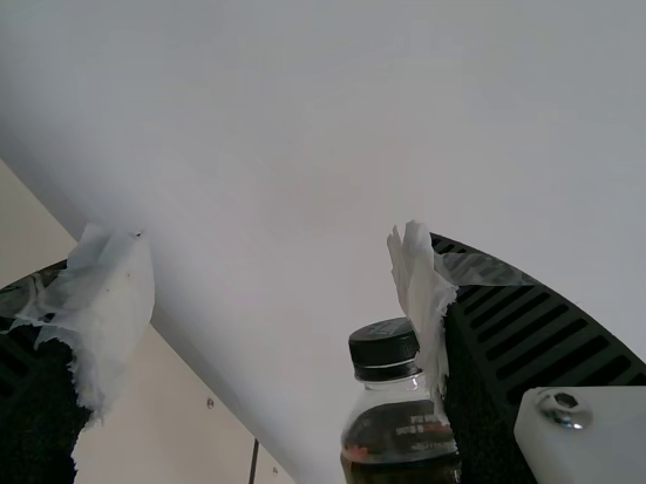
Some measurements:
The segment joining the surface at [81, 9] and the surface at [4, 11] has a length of 6.5 centimetres.
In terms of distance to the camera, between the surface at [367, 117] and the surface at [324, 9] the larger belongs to the surface at [367, 117].
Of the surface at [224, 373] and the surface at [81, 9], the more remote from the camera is the surface at [224, 373].
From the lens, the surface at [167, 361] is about 57.5 centimetres away.
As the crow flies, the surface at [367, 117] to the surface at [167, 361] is 39.0 centimetres.
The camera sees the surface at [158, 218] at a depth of 50.5 centimetres.
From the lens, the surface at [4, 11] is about 36.1 centimetres away.
